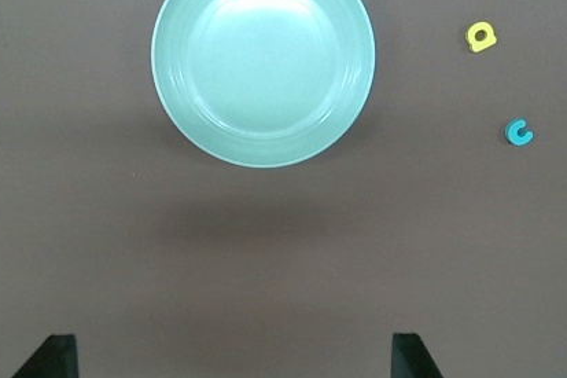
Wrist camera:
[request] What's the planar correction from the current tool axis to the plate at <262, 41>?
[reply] Right: 4mm; up: 126mm.
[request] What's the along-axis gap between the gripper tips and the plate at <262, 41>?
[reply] Approximately 336mm.
